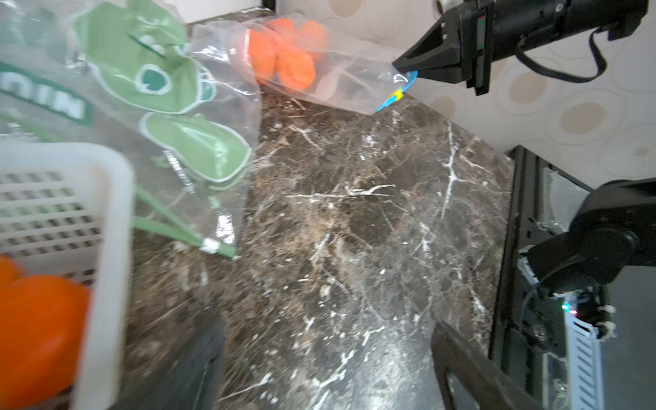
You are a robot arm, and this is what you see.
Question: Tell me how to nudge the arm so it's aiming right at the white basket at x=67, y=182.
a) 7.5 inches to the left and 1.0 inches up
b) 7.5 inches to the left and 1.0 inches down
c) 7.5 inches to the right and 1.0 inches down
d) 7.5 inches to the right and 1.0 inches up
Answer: a

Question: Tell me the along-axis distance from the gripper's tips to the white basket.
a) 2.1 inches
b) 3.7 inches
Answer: b

